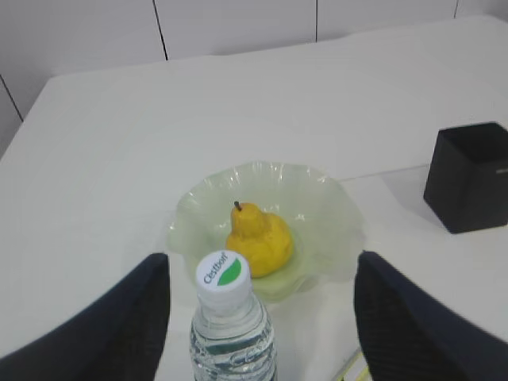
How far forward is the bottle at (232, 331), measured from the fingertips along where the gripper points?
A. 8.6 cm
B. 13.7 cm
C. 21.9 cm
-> A
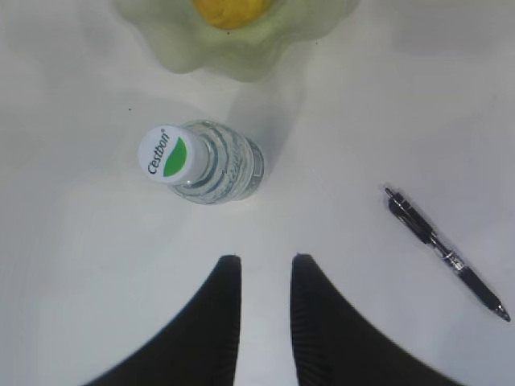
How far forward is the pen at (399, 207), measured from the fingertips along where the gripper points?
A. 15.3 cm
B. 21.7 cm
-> B
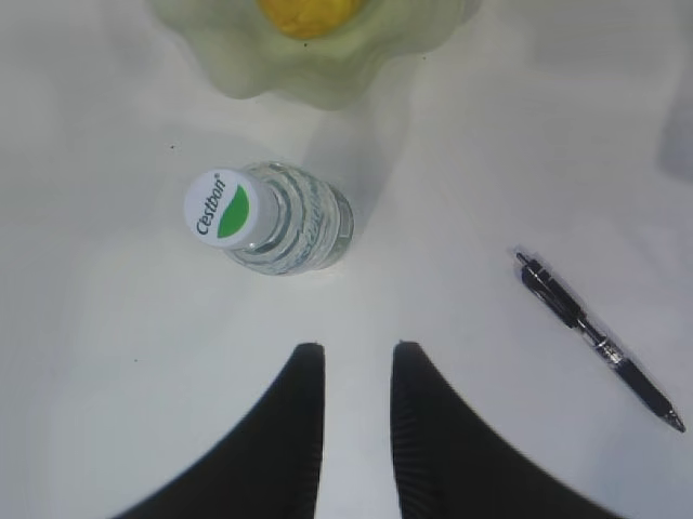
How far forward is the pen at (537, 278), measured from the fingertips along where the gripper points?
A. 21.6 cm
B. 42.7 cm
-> A
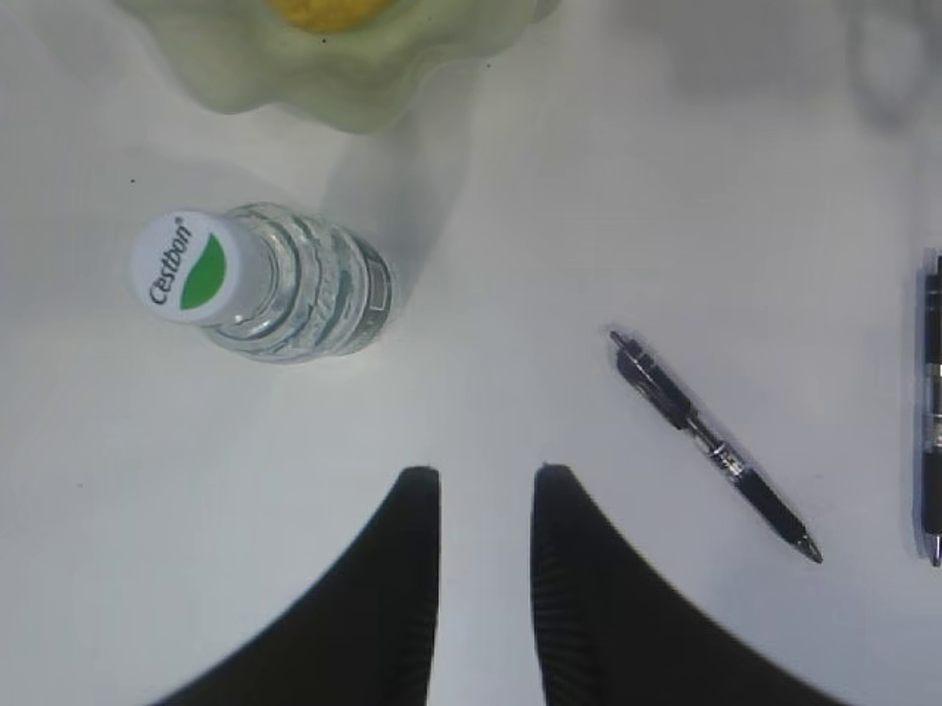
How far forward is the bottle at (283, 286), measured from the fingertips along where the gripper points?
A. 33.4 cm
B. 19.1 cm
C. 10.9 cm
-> C
